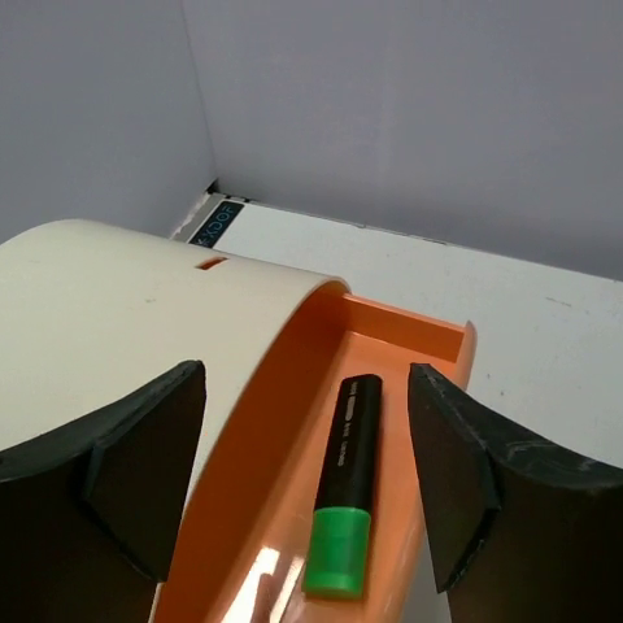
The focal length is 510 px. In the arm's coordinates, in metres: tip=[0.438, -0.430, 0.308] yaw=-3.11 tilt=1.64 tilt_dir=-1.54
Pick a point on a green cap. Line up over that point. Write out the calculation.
Green cap: pixel (338, 552)
Where the gripper would land: (318, 513)
Error right in the image ≈ 0.008 m
Error up in the image ≈ -0.016 m
Image right, in the arm's axes = (cos(yaw), sin(yaw)) = (cos(-3.11), sin(-3.11)) = (-1.000, -0.032)
Image up, in the arm's axes = (-sin(yaw), cos(yaw)) = (0.032, -1.000)
Move = error right * image right + error up * image up = 0.008 * (-1.000, -0.032) + (-0.016) * (0.032, -1.000) = (-0.009, 0.016) m
Target = tip + move = (0.438, -0.430) + (-0.009, 0.016) = (0.429, -0.414) m
Distance to move = sqrt((-0.009)^2 + 0.016^2) = 0.018 m
Lined up already (within 0.02 m)? 0.018 < 0.02, so yes
